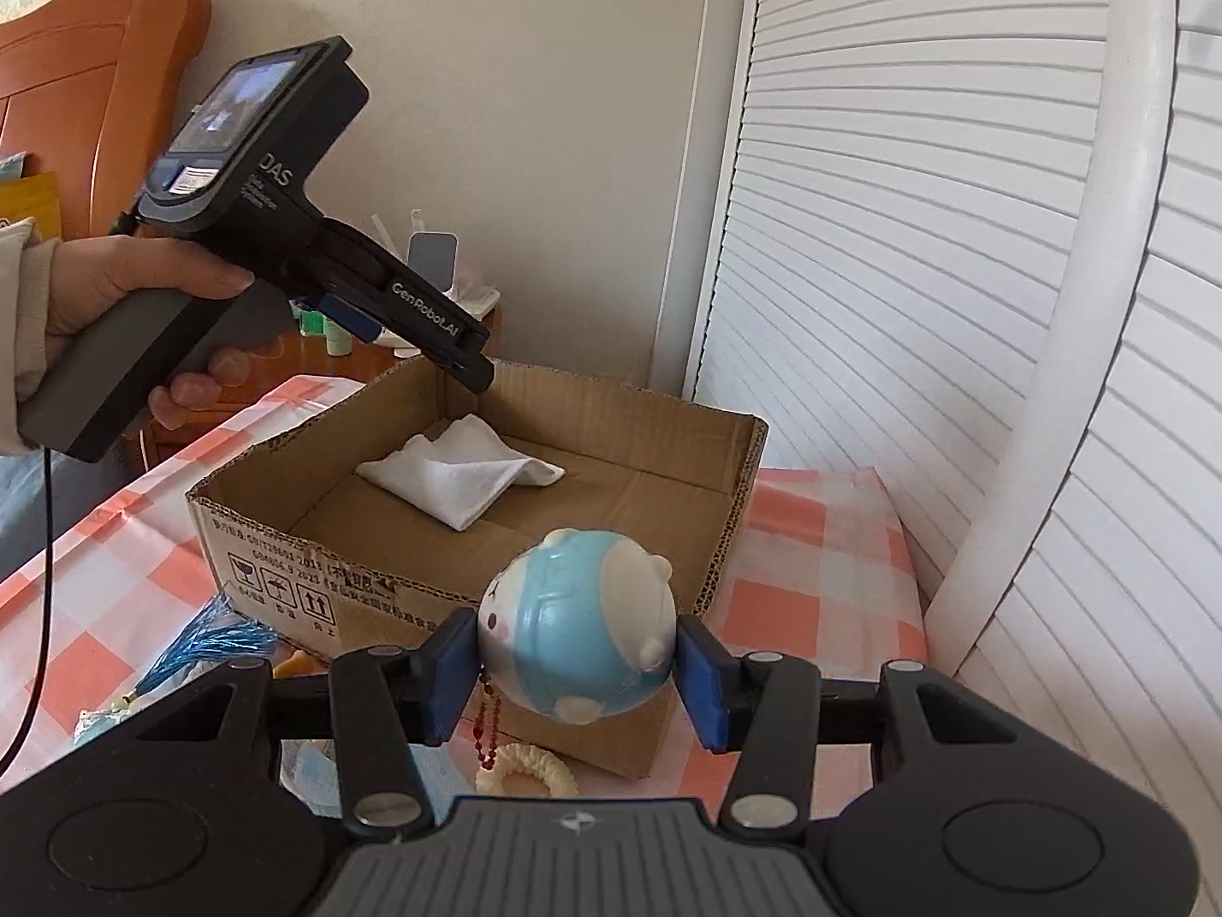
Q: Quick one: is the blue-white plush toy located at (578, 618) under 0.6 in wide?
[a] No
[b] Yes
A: [a]
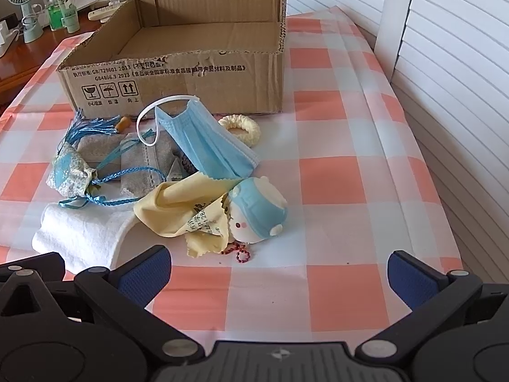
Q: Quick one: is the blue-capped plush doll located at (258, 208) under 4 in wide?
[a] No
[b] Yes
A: [b]
